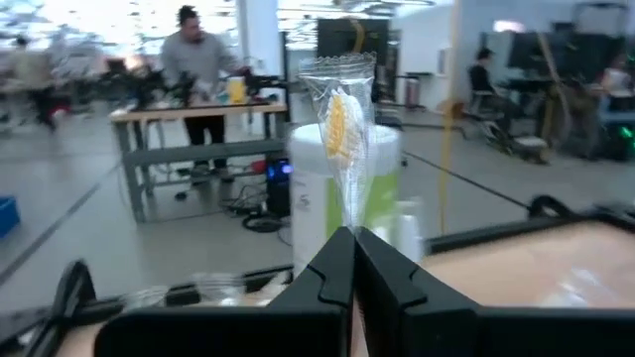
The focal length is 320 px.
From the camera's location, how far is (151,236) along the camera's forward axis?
7.573ft

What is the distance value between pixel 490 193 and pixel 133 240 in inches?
118.15

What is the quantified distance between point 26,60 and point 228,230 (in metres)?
4.59

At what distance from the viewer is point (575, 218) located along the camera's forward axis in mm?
577

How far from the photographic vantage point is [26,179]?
11.222 ft

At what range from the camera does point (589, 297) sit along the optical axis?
0.40 meters

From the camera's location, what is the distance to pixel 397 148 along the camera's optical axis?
0.993ft

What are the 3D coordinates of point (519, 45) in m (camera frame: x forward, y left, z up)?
(3.938, -2.466, 1.691)

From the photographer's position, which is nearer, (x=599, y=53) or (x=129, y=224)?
(x=129, y=224)

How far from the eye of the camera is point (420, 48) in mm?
5450

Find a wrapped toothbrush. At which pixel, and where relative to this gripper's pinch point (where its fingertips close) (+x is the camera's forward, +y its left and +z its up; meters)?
[339, 123], offset (0.009, 0.003, 0.041)

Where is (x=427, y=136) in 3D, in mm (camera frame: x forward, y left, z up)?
(5156, -1718, 729)

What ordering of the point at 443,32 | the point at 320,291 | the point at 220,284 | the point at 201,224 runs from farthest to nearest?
the point at 443,32 > the point at 201,224 > the point at 220,284 > the point at 320,291

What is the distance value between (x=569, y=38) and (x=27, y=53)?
7.09 m

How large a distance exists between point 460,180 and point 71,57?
5.55m

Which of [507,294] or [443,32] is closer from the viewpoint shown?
[507,294]

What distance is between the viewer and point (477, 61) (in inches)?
189.52

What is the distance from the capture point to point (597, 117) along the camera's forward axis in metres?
3.66
